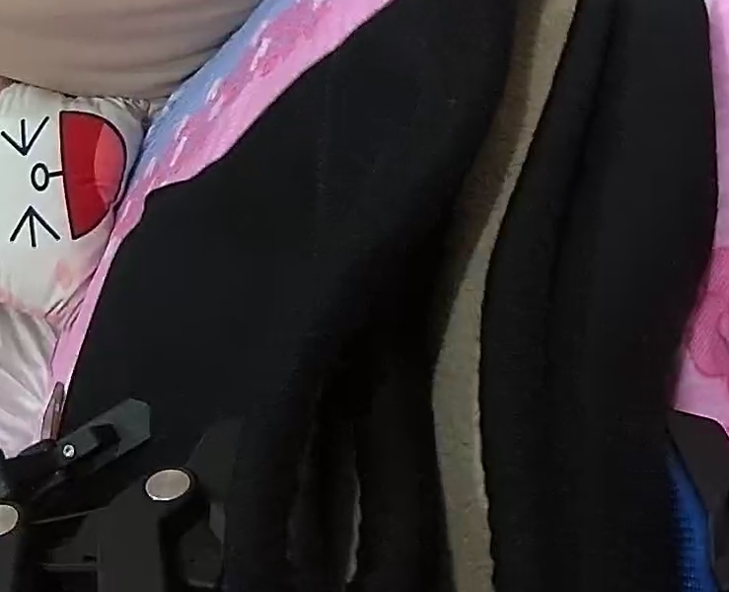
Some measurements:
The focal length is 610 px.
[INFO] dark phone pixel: no dark phone in this image
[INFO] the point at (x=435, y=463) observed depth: 10.5 centimetres
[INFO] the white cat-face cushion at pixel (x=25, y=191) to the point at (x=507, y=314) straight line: 88.0 centimetres
